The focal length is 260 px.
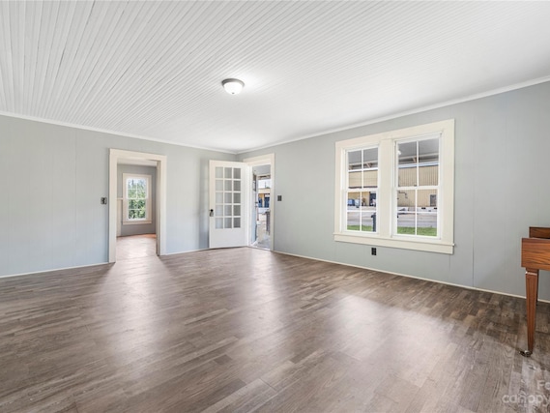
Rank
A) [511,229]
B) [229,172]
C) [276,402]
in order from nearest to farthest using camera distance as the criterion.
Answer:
1. [276,402]
2. [511,229]
3. [229,172]

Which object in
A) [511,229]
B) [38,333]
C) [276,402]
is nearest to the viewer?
[276,402]

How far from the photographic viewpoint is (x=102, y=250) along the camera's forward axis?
5.14m

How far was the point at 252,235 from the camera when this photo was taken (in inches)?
313

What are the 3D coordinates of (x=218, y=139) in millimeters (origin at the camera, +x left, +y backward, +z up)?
(1282, -5923, 1529)

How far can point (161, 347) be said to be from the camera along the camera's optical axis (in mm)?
2099

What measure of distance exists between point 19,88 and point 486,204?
6.25m

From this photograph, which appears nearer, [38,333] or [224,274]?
[38,333]

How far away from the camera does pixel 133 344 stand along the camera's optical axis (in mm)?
2146

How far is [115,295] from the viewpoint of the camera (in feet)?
10.9

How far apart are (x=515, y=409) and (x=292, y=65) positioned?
314 centimetres

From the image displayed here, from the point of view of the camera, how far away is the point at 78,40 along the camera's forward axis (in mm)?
2330

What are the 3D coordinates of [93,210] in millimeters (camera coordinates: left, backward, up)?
(3525, -5040, -76)

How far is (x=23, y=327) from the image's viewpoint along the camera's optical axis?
2453 millimetres

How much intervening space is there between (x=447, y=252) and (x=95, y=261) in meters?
6.13

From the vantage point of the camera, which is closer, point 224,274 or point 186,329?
point 186,329

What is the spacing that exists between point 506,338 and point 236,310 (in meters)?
2.48

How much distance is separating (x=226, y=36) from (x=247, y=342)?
2.63 meters

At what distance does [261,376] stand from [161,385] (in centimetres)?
64

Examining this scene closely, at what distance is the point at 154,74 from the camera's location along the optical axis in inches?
117

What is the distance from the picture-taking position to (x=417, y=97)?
137 inches

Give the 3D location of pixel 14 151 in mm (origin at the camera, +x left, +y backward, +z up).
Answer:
(4297, -4290, 907)

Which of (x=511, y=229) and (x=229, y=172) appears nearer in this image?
(x=511, y=229)
